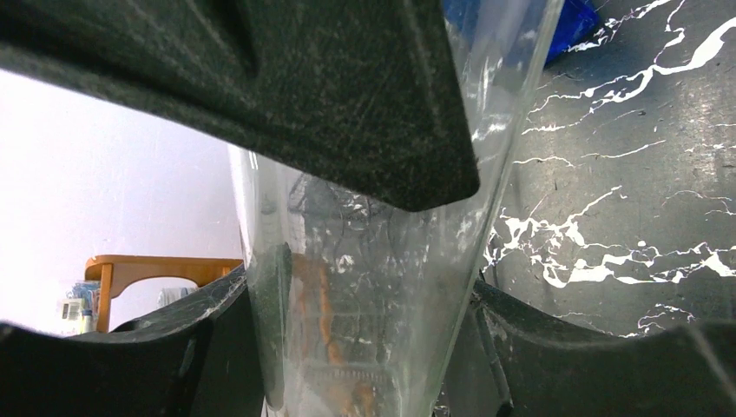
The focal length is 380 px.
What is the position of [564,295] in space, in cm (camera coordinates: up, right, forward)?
(-6.6, 16.1, 29.5)

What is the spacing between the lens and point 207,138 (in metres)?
0.665

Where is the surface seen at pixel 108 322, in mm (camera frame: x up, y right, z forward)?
(-117, -267, 393)

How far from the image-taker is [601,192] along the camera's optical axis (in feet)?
0.920

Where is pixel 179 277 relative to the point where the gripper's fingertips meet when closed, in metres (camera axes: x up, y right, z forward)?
(-0.067, -0.235, 0.338)

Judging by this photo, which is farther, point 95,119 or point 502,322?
point 95,119

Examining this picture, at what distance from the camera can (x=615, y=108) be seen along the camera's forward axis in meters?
0.278

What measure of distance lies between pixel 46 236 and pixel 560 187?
2.163 feet

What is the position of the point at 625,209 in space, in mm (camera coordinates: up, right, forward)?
(2, 190, 267)

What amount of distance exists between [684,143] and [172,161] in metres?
0.659

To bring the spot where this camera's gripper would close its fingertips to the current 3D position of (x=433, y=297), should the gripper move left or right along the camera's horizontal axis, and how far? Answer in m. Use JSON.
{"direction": "right", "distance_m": 0.018}

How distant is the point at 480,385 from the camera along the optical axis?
84 mm

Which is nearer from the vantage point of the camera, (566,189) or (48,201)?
(566,189)

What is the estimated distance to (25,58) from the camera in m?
0.039

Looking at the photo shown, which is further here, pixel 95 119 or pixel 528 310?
pixel 95 119

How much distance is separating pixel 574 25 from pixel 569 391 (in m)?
0.335

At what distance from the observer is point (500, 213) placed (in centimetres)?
35.0

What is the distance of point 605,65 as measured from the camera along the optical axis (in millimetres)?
287

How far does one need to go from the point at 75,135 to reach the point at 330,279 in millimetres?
656

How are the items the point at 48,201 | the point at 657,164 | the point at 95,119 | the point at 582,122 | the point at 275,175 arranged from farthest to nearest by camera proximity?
the point at 95,119, the point at 48,201, the point at 582,122, the point at 657,164, the point at 275,175

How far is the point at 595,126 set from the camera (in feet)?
0.948

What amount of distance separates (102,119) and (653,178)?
698 mm

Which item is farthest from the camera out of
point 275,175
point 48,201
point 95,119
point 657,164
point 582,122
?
point 95,119

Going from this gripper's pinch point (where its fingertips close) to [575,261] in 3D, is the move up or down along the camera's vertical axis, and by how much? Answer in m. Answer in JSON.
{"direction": "down", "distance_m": 0.021}

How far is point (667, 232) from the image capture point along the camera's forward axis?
0.246 m

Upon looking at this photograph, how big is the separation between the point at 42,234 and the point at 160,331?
0.624 meters

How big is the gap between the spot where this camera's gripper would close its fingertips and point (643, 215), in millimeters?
227
